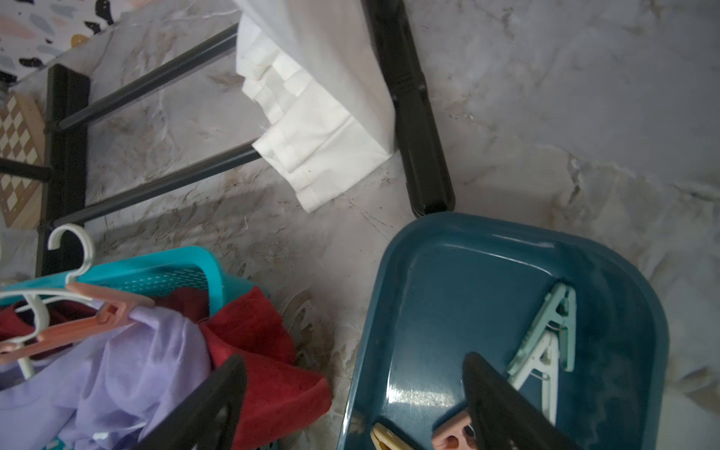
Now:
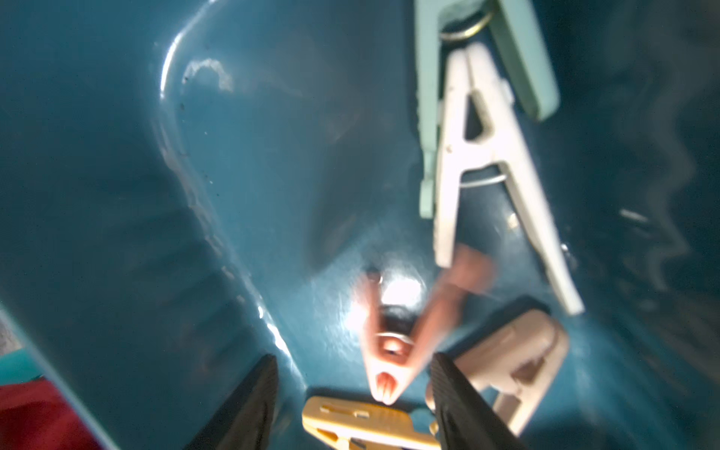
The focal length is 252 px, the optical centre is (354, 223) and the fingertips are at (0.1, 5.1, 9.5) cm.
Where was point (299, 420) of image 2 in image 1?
[368, 431]
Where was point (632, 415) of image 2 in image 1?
out of view
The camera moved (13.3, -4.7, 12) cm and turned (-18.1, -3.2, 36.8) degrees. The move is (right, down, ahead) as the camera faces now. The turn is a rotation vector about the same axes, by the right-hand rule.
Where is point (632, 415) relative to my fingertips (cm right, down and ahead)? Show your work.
Match in image 1: out of view, so can't triangulate
Estimated depth ~ 8.3 cm
Right of the camera ~ 9.1 cm
Down from the camera ~ 5.9 cm
From the fingertips = (right, down, depth) - fingertips = (9.1, 5.9, 8.3) - (0.1, 5.1, 9.5) = (9.0, 0.8, -1.2) cm
Would the fingertips close on that exact spot? no
